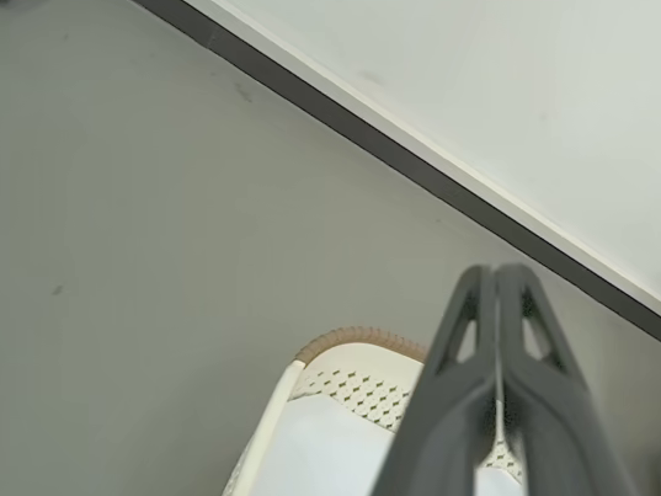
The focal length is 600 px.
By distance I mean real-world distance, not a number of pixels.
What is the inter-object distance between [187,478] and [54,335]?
155 mm

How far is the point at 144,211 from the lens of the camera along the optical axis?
63.8 centimetres

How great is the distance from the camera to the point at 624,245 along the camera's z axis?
0.793 meters

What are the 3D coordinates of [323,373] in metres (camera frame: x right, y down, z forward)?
(-0.004, 0.099, 0.492)

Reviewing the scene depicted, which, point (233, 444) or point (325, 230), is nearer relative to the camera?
point (233, 444)

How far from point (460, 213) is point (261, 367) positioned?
1.269 ft

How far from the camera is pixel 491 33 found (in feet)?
2.182

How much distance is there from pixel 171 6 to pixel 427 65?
1.033 ft

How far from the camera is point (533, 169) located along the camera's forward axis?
76.3cm

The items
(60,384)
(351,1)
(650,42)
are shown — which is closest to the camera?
(60,384)

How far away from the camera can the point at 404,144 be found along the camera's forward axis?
0.790 m

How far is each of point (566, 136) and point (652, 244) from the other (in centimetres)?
21.7

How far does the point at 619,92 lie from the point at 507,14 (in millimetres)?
163

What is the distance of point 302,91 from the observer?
31.36 inches

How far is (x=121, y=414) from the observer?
522 mm

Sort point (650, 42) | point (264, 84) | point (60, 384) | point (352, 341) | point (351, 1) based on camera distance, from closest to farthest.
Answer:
point (352, 341) < point (60, 384) < point (650, 42) < point (351, 1) < point (264, 84)

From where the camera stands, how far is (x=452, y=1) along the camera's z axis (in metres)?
0.657

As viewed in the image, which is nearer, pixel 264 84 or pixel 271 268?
pixel 271 268

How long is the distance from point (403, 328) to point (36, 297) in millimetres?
346

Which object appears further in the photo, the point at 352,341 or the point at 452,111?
the point at 452,111

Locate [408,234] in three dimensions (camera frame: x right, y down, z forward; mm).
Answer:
(100, -18, 779)

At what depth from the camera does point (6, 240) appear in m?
0.568

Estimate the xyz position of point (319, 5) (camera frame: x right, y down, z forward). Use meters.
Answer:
(-0.012, -0.284, 0.717)
